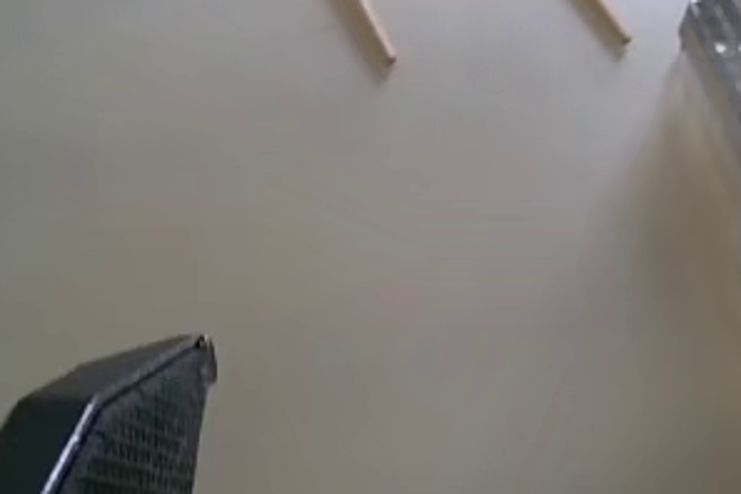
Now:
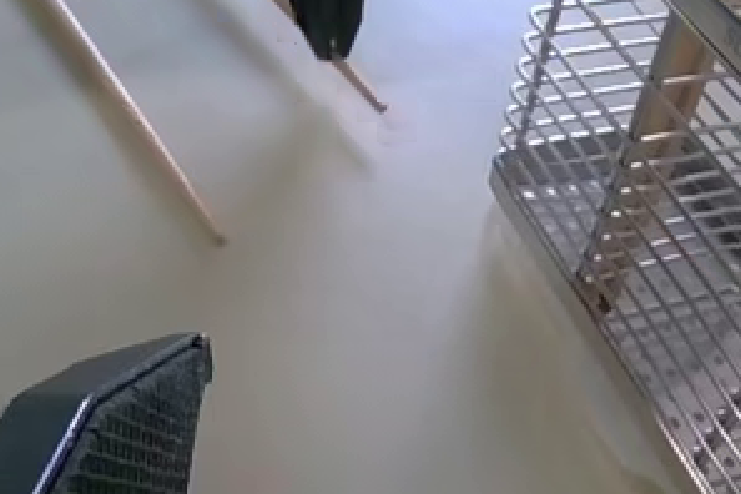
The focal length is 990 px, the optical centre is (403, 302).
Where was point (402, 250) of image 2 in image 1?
[578, 94]
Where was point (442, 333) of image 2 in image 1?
[610, 182]
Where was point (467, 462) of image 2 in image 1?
[620, 315]
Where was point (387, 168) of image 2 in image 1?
[572, 7]
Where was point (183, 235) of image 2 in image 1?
[355, 52]
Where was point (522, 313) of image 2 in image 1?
[696, 173]
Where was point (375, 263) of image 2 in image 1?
[548, 103]
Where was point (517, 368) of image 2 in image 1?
[684, 228]
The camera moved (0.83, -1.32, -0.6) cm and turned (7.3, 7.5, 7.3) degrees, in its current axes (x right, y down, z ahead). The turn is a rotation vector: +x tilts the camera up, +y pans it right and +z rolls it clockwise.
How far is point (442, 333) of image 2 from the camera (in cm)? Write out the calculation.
Match in image 1: (610, 182)
Lens distortion: small
Without the rotation = (610, 182) rotated by (-7.3, -7.5, -7.3) degrees = (468, 293)
Parallax in y = 293 - 333 = -40 px
Pixels from centre = 293 - 302 = -9 px
Depth = (focal length * move down - pixels from centre * move ahead) / parallax = (990 * (-1.32) - (-9) * (-0.6)) / (-40) = (-1306.8 - 5.4) / (-40) = -1312.2 / (-40) = 32.8 cm
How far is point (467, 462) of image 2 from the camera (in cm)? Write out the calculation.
Match in image 1: (620, 315)
Lens distortion: small
Without the rotation = (620, 315) rotated by (-7.3, -7.5, -7.3) degrees = (496, 421)
Parallax in y = 421 - 462 = -41 px
Pixels from centre = 421 - 302 = 119 px
Depth = (focal length * move down - pixels from centre * move ahead) / parallax = (990 * (-1.32) - 119 * (-0.6)) / (-41) = (-1306.8 - (-71.4)) / (-41) = -1235.4 / (-41) = 30.1 cm
